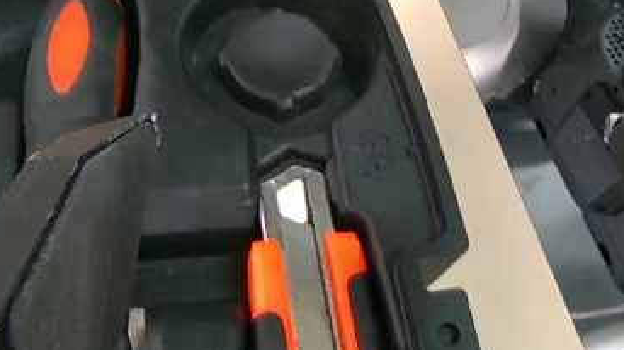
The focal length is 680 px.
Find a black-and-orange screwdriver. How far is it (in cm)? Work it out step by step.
Pixel: (77, 55)
Edge pixels: (28, 67), (123, 67)
Span in the image = 123 - 28 = 95 px
Real span ≈ 2.5 cm
Distance from the camera = focal length * real span / span in the image = 680 * 2.5 / 95 = 17.9 cm
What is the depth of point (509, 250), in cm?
19.5
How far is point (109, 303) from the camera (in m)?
0.081
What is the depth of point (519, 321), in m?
0.183
